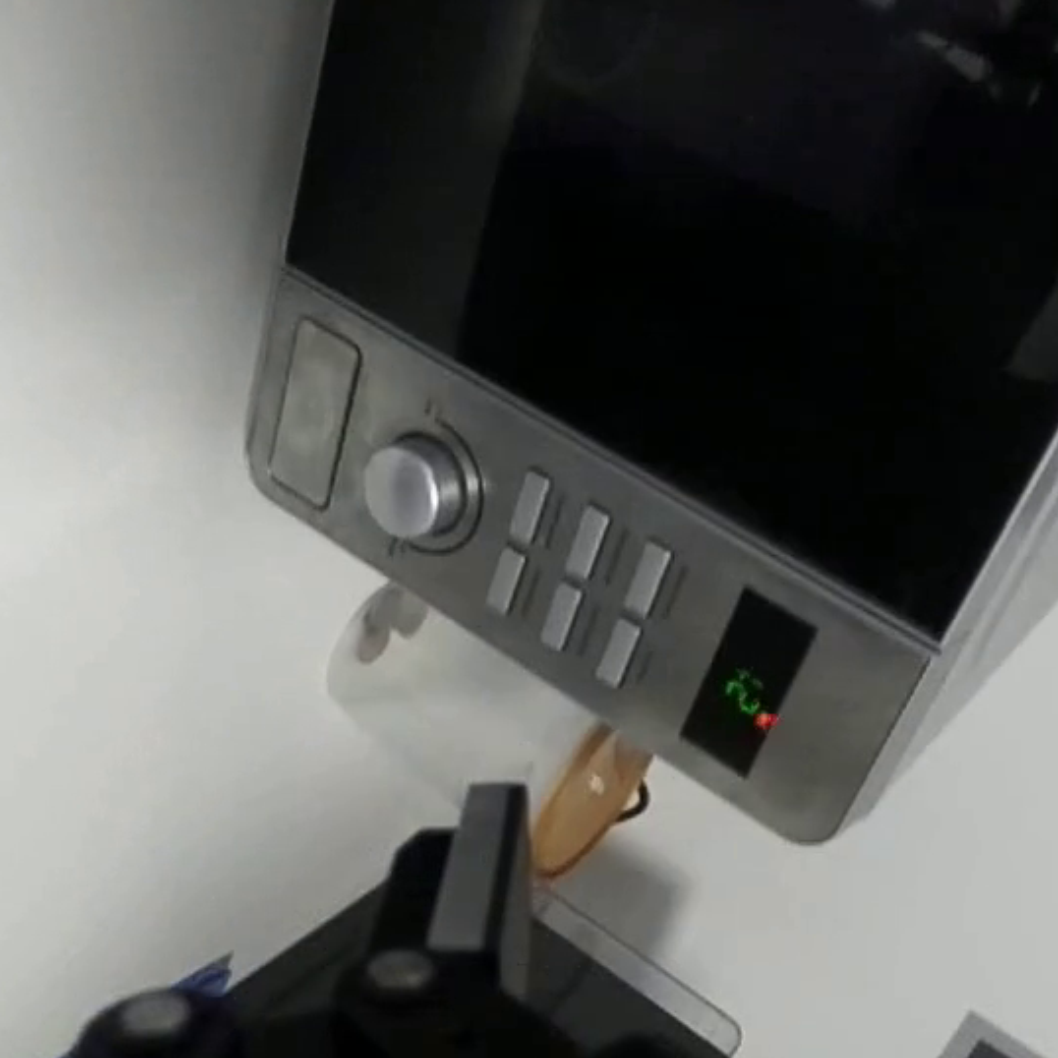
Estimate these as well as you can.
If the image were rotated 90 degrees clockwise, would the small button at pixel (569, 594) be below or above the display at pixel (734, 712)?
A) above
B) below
A) above

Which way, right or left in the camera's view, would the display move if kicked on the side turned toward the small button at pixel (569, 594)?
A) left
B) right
B) right

